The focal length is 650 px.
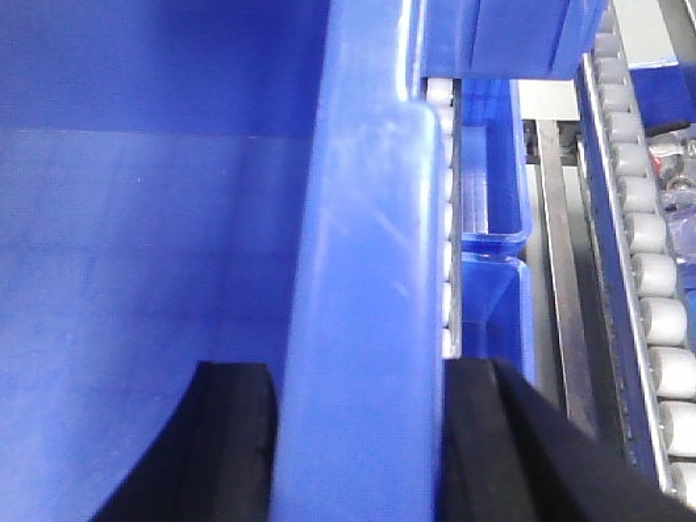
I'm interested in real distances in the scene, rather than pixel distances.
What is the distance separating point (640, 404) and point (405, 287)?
0.36 m

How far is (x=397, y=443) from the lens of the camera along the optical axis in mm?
88

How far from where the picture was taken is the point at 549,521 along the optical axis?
7.6cm

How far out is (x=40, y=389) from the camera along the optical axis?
0.851ft

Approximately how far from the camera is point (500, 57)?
1.623ft

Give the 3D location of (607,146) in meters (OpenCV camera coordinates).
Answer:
(0.214, -0.095, 0.538)

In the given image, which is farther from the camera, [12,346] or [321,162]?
[12,346]

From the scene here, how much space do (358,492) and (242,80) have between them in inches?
8.37

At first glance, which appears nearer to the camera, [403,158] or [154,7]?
[403,158]

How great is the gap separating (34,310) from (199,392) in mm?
208

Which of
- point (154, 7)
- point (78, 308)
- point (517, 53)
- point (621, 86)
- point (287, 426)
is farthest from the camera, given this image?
point (621, 86)

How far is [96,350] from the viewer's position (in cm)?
26.8

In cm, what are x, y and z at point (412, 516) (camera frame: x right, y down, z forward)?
(0.8, 3.2, 8.4)

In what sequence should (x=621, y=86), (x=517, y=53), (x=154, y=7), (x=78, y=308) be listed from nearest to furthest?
(x=154, y=7), (x=78, y=308), (x=517, y=53), (x=621, y=86)

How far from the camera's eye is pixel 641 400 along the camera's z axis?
0.40 m

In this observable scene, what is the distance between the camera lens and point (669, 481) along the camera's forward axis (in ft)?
1.21

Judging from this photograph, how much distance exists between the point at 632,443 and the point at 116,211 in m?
0.33

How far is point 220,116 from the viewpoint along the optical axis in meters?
0.29

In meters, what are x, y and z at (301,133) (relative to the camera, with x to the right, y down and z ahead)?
(-0.022, -0.061, 0.306)

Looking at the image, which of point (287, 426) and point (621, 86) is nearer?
point (287, 426)

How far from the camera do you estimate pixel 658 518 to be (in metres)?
0.07

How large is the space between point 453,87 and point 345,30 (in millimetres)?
432
